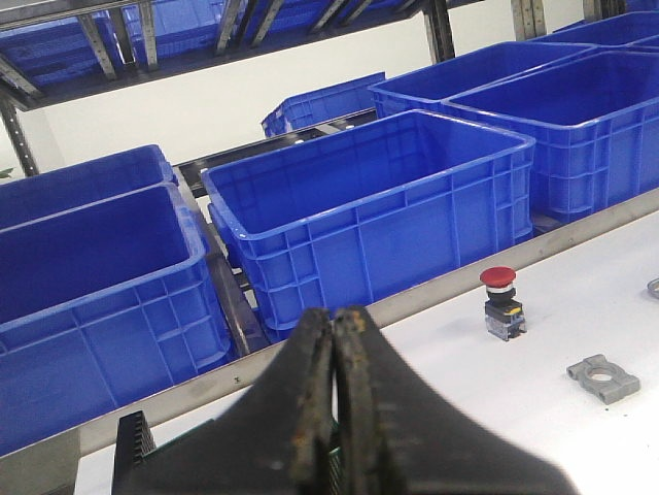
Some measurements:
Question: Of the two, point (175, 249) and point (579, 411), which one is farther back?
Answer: point (175, 249)

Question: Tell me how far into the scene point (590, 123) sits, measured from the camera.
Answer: 714 millimeters

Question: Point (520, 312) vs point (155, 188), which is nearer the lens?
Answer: point (520, 312)

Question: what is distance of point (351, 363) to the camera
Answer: 95 millimeters

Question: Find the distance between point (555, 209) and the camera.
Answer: 787 millimeters

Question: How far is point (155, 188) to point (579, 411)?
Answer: 656 millimeters

